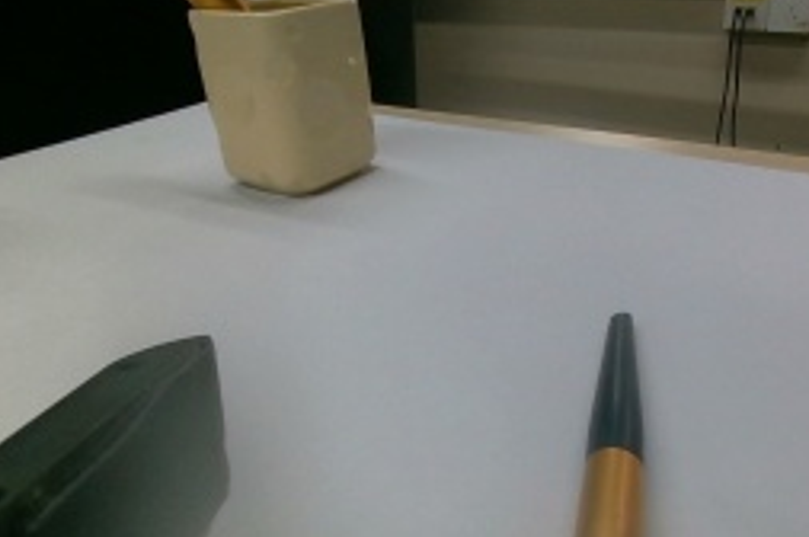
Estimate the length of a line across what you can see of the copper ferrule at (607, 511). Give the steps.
Real span ≈ 1.5 cm
Opposite edges: (579, 509), (639, 515)
Span in the image = √((639 - 579)² + (515 - 509)²) = 60 px
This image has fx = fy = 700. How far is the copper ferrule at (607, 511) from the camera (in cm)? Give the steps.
Depth = focal length · real span / span in the image = 700 · 1.5 / 60 = 17.5 cm
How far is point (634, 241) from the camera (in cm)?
35.2
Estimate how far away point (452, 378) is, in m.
0.256
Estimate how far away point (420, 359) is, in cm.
26.9
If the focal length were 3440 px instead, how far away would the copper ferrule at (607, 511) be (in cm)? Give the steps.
Depth = focal length · real span / span in the image = 3440 · 1.5 / 60 = 86.0 cm
